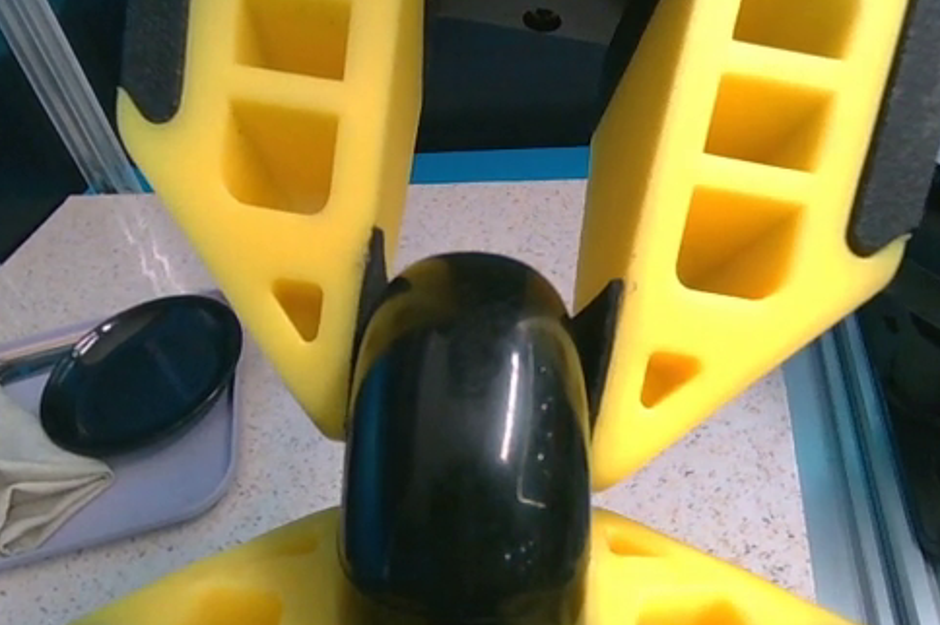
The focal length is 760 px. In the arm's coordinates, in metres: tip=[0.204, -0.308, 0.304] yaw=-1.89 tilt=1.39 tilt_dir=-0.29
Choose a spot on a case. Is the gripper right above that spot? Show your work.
Case: at (463, 455)
Going straight down, the gripper lands at: (462, 554)
Error right in the picture ≈ 0.007 m
Error up in the picture ≈ -0.017 m (as if seen from straight overhead; perspective puts the point's pixel above the landing spot)
Picture right, in the arm's axes = (cos(yaw), sin(yaw)) = (cos(-1.89), sin(-1.89)) = (-0.314, -0.949)
Picture up, in the arm's axes = (-sin(yaw), cos(yaw)) = (0.949, -0.314)
Move = error right × picture right + error up × picture up = 0.007 × (-0.314, -0.949) + (-0.017) × (0.949, -0.314) = (-0.018, -0.001) m
Goal = tip + move = (0.204, -0.308) + (-0.018, -0.001) = (0.186, -0.309) m
Distance to move = √((-0.018)² + (-0.001)²) = 0.018 m
Lined up (within 0.02 m)? 0.018 < 0.02, so yes
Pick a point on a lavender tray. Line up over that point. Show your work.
Lavender tray: at (189, 478)
Going straight down, the gripper lands at: (462, 554)
Error right in the picture ≈ -0.229 m
Error up in the picture ≈ 0.249 m
Picture right, in the arm's axes = (cos(yaw), sin(yaw)) = (cos(-1.89), sin(-1.89)) = (-0.314, -0.949)
Picture up, in the arm's axes = (-sin(yaw), cos(yaw)) = (0.949, -0.314)
Move = error right × picture right + error up × picture up = -0.229 × (-0.314, -0.949) + 0.249 × (0.949, -0.314) = (0.308, 0.139) m
Goal = tip + move = (0.204, -0.308) + (0.308, 0.139) = (0.512, -0.169) m
Distance to move = √(0.308² + 0.139²) = 0.338 m
Lined up before the move (within 0.02 m)? 0.338 ≥ 0.02, so no
